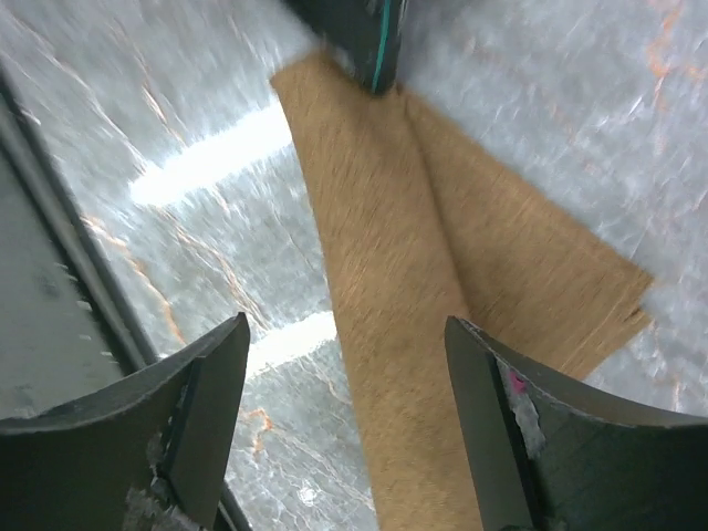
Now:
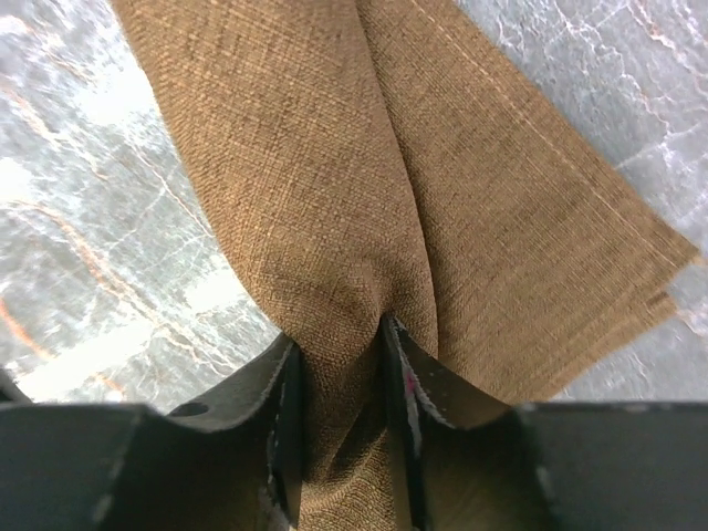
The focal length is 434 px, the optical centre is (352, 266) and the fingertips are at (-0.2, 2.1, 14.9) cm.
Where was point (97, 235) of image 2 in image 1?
[242, 268]
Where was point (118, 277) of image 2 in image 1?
[249, 297]
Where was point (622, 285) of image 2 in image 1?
[609, 305]
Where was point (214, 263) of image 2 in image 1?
[313, 291]
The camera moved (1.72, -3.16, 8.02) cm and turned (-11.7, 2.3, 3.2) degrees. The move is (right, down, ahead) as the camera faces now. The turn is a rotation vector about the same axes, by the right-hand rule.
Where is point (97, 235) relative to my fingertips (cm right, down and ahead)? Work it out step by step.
Same point in image 1: (242, 268)
Lens distortion: small
Without the rotation = (242, 268) rotated by (11.7, -2.3, -3.2) degrees = (219, 185)
Disparity in x = 219 - 97 = 122 px
Pixels from centre = 219 - 352 = -133 px
Depth = (focal length * move right - pixels from centre * move ahead) / disparity = (434 * 1.72 - (-133) * 8.02) / 122 = (746.48 - (-1066.66)) / 122 = 1813.14 / 122 = 14.9 cm
Right of the camera = (x - centre x) * depth / focal length = (97 - 352) * 14.9 / 434 = -8.8 cm
Down from the camera = (y - centre y) * depth / focal length = (235 - 266) * 14.9 / 434 = -1.1 cm
Offset = (right, down, depth) - fingertips = (-8.8, -1.1, 14.9) - (-0.2, 2.1, 14.9) = (-8.6, -3.2, 0.0) cm
Between the fingers? no
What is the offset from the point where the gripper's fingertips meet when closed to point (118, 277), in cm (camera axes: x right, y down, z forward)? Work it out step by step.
Same point in image 1: (249, 297)
Lens distortion: small
Without the rotation = (249, 297) rotated by (11.7, -2.3, -3.2) degrees = (229, 214)
Disparity in x = 229 - 118 = 111 px
Pixels from centre = 229 - 352 = -123 px
Depth = (focal length * move right - pixels from centre * move ahead) / disparity = (434 * 1.72 - (-123) * 8.02) / 111 = (746.48 - (-986.46)) / 111 = 1732.94 / 111 = 15.6 cm
Right of the camera = (x - centre x) * depth / focal length = (118 - 352) * 15.6 / 434 = -8.4 cm
Down from the camera = (y - centre y) * depth / focal length = (277 - 266) * 15.6 / 434 = 0.4 cm
Offset = (right, down, depth) - fingertips = (-8.4, 0.4, 15.6) - (-0.2, 2.1, 14.9) = (-8.2, -1.7, 0.7) cm
Between the fingers? no
